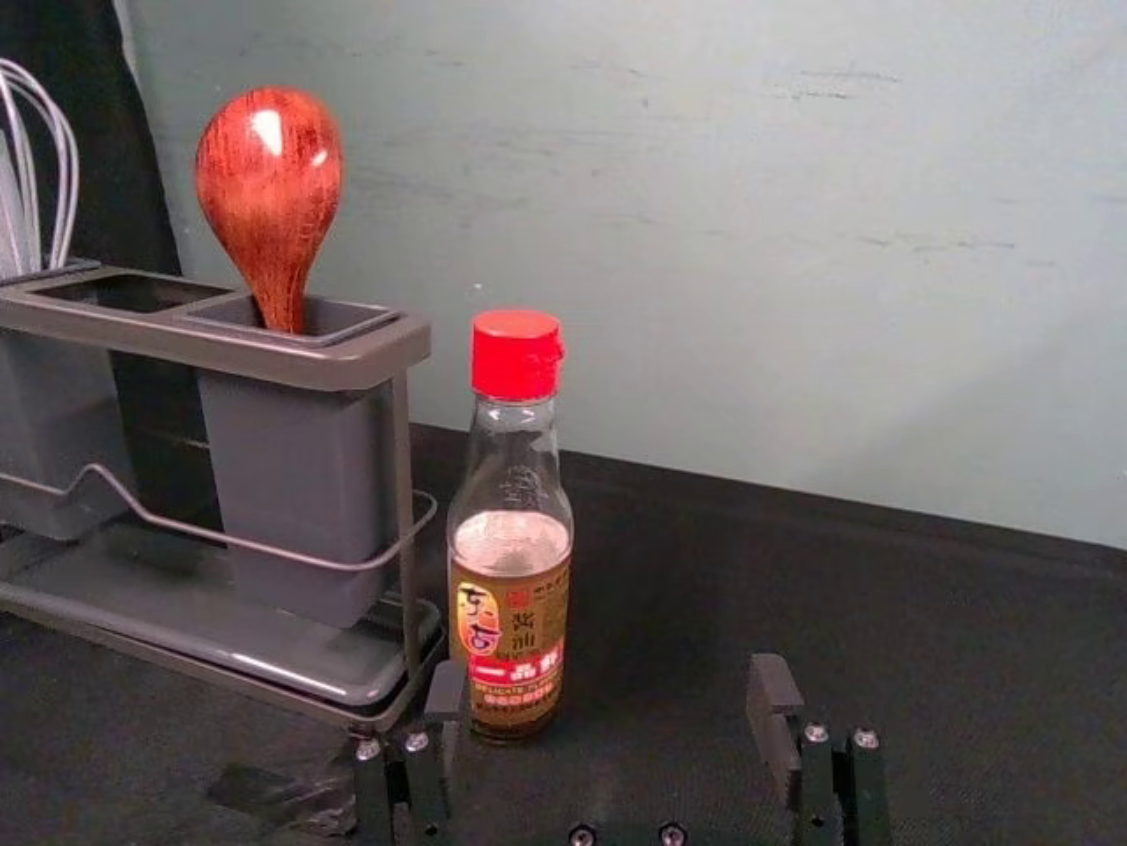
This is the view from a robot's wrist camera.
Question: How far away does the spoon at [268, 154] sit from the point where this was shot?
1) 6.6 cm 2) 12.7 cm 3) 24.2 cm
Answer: 3

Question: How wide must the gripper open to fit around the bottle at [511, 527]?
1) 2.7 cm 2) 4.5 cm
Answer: 2

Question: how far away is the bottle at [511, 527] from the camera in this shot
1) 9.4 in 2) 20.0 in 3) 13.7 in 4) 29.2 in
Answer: 1

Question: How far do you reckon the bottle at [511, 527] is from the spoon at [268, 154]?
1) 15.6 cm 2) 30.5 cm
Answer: 1

